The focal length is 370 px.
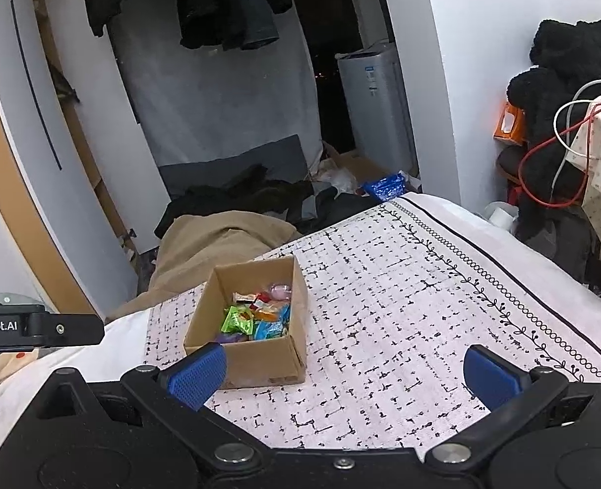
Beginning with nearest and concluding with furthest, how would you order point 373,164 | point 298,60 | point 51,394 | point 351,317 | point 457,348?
point 51,394 → point 457,348 → point 351,317 → point 373,164 → point 298,60

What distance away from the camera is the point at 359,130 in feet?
6.177

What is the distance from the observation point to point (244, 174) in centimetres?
211.2

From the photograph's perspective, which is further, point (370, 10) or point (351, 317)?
point (370, 10)

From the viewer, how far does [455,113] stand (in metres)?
1.016

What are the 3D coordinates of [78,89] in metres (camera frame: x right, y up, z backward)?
(-1.228, 0.835, -1.614)

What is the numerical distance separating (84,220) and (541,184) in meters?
1.619

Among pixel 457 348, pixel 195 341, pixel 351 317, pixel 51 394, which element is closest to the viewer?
pixel 51 394

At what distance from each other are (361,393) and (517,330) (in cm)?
24.1

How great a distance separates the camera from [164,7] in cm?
166.5

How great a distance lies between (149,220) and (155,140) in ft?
1.527

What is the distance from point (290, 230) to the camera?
51.34 inches

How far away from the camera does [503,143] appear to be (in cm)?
110.5

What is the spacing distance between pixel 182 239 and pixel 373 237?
0.747 m

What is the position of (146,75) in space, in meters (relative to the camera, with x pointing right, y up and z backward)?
(-0.899, 0.949, -1.816)

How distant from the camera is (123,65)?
5.717ft

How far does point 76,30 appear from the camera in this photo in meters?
1.461

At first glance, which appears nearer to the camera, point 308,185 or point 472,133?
point 472,133

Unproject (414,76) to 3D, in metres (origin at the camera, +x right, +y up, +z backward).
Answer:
(0.363, 0.560, -1.094)

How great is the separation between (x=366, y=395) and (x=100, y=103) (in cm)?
196.4

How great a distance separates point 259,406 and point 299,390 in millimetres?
62

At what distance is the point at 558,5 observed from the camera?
2.968 feet

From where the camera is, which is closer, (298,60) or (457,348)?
(457,348)
